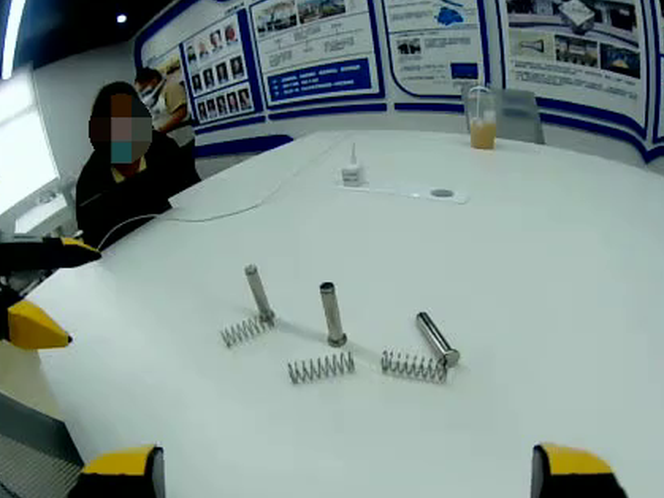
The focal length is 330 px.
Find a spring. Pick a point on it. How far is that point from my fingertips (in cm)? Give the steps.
Where the fingertips would meet: pixel (359, 445), depth: about 12.5 cm
Spring: pixel (306, 370), depth: about 25.8 cm
Ahead = object depth - fingertip depth = 25.8 - 12.5 = 13.3 cm
Right of the fingertips: about -3.8 cm
Down from the fingertips: about -0.1 cm
Straight-line distance = sqrt(ahead^2 + right^2 + down^2) = sqrt(13.3^2 + (-3.8)^2 + (-0.1)^2) = 13.8 cm
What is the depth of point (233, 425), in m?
0.22
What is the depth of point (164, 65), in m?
2.90
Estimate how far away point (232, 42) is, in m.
2.33
